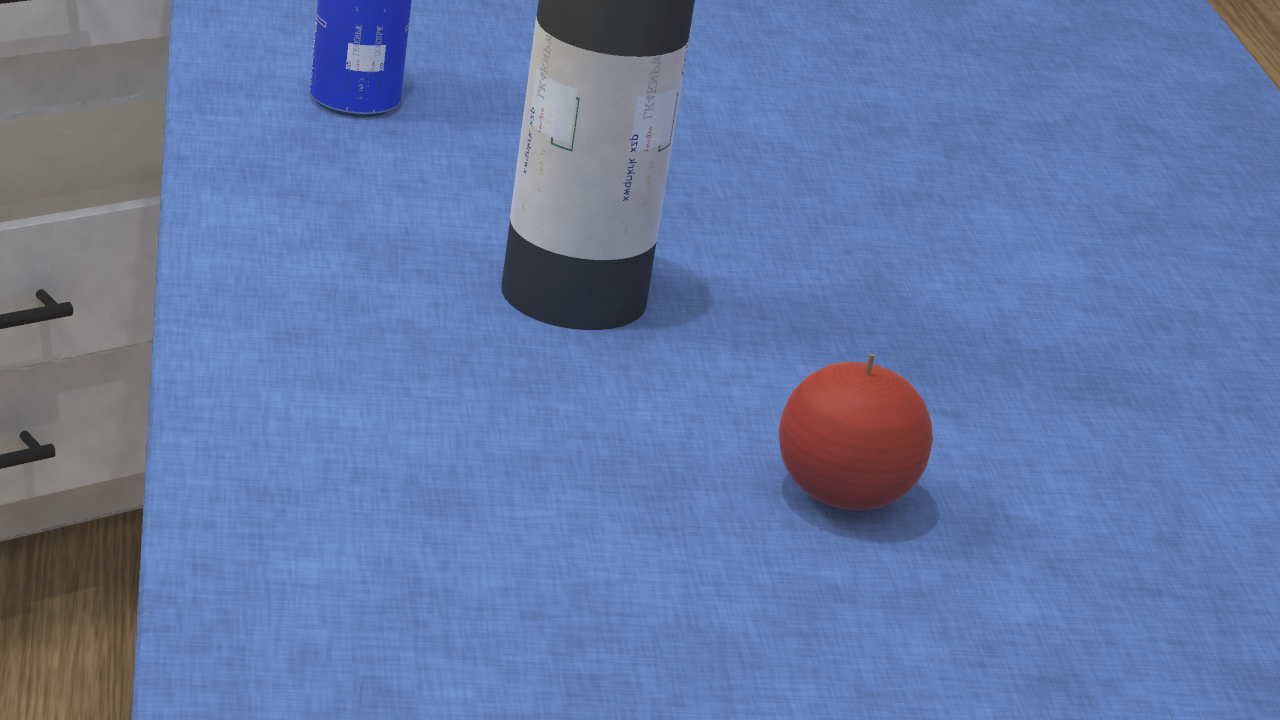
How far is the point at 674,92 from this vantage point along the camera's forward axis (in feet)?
4.492

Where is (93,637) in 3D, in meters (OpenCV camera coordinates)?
(-0.459, 0.233, 2.337)

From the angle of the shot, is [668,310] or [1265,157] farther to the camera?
[1265,157]

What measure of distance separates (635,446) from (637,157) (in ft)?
0.497

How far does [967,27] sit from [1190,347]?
0.445 meters

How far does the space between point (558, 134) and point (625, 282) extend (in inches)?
3.49

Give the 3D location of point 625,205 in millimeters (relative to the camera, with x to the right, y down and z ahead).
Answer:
(-7, -77, 1380)

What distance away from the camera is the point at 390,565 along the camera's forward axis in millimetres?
1193

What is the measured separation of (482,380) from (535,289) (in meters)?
0.076

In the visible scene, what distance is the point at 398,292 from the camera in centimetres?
141.6

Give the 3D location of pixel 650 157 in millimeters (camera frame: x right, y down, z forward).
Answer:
(5, -100, 1375)

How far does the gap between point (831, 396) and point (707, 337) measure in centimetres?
17.4

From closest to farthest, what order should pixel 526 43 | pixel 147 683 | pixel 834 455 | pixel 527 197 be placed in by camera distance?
pixel 147 683 → pixel 834 455 → pixel 527 197 → pixel 526 43

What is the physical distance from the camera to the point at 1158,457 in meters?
1.375

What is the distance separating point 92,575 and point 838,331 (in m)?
1.148

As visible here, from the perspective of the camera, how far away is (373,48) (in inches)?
62.12

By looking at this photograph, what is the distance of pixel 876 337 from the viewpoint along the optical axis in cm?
144.7

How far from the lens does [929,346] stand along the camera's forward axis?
144.6 centimetres

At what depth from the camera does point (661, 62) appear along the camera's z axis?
134.9 centimetres

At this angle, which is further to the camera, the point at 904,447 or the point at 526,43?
the point at 526,43

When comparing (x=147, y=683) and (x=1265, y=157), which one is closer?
(x=147, y=683)

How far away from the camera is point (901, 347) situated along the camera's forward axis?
1.441 meters

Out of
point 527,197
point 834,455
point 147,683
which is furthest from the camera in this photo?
point 527,197
